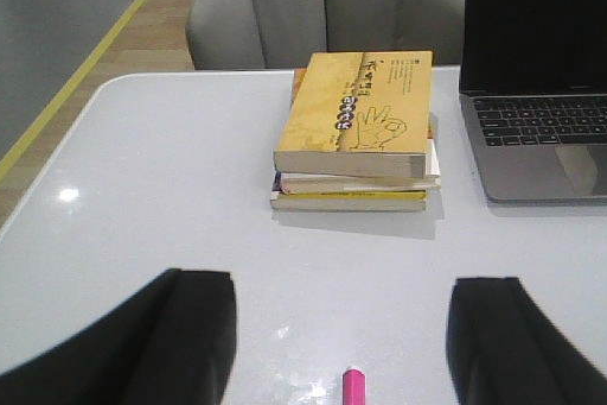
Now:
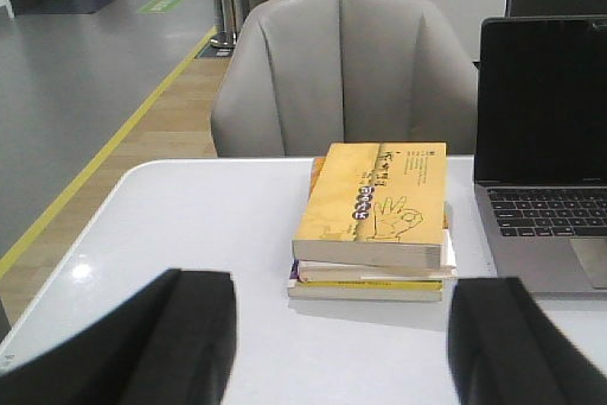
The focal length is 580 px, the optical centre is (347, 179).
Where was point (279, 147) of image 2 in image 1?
[259, 59]
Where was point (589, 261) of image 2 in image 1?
[573, 168]
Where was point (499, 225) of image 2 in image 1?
[484, 134]
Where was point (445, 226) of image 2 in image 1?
[429, 135]
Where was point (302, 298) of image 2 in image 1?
[286, 210]
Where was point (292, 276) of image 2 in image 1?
[274, 188]
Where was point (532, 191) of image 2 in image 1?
[519, 100]
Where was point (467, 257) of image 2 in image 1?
[451, 166]
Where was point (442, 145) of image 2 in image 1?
[428, 53]
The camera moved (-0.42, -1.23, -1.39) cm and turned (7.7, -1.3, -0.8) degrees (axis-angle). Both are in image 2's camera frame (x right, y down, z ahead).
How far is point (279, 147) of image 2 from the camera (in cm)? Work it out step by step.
Same point in image 1: (259, 59)
Lens distortion: small
Corrected for the turn = (259, 59) rotated by (-7.7, 1.3, 0.8) degrees = (275, 138)
Disparity in y = 138 - 147 = -9 px, too small to triangulate
Estimated depth: about 107.5 cm
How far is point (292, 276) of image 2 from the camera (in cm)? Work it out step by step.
Same point in image 1: (274, 188)
Lens distortion: small
Corrected for the turn = (274, 188) rotated by (-7.7, 1.3, 0.8) degrees = (286, 266)
Disparity in y = 266 - 276 = -10 px
Pixels from centre = 266 - 179 = 87 px
Depth = (focal length * move down - pixels from centre * move ahead) / disparity = (580 * (-1.23) - 87 * (-1.39)) / (-10) = (-713.4 - (-120.93)) / (-10) = -592.47 / (-10) = 59.2 cm
